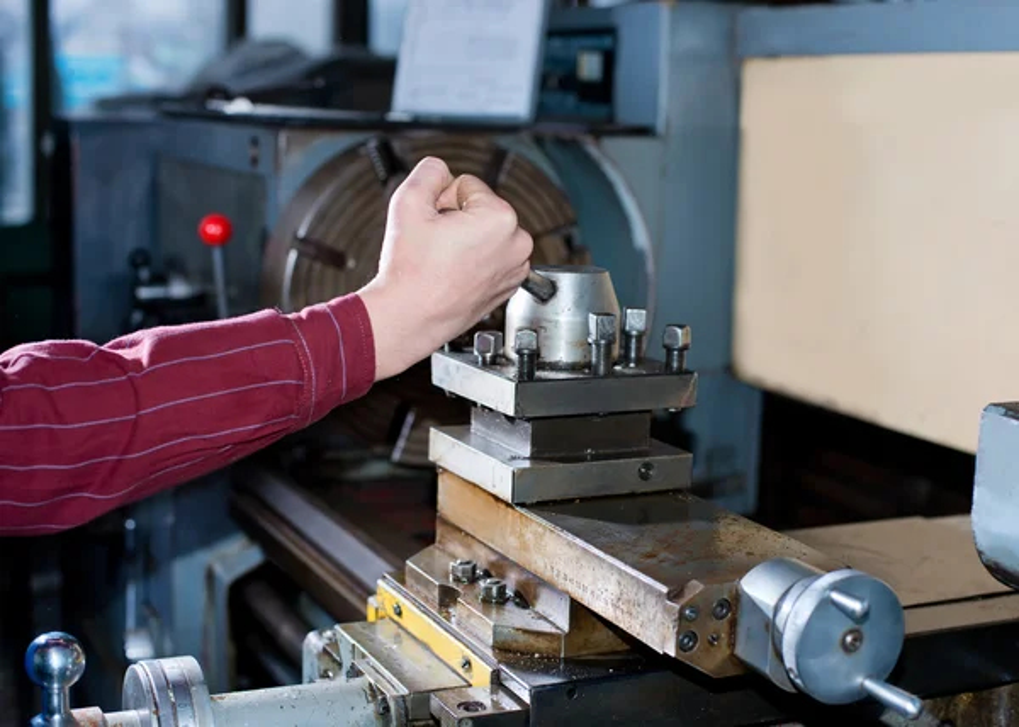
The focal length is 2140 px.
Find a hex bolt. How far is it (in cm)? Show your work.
Position in the image: (602, 342)
Edges: (600, 374), (602, 313)
Span in the image = sqrt((602 - 600)^2 + (374 - 313)^2) = 61 px
Physical span ≈ 4.1 cm
Depth = focal length * physical span / span in the image = 2140 * 4.1 / 61 = 143.8 cm
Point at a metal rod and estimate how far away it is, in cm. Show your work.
Position in the image: (219, 281)
Edges: (218, 247), (221, 318)
Span in the image = sqrt((221 - 218)^2 + (318 - 247)^2) = 71 px
Physical span ≈ 7.1 cm
Depth = focal length * physical span / span in the image = 2140 * 7.1 / 71 = 214.0 cm
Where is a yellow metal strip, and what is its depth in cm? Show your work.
Position in the image: (428, 634)
Edges: (376, 591), (491, 681)
Span in the image = sqrt((491 - 376)^2 + (681 - 591)^2) = 146 px
Physical span ≈ 10.2 cm
Depth = focal length * physical span / span in the image = 2140 * 10.2 / 146 = 149.5 cm
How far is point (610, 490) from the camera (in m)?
1.465
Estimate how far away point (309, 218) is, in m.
2.044
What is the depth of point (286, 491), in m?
2.156
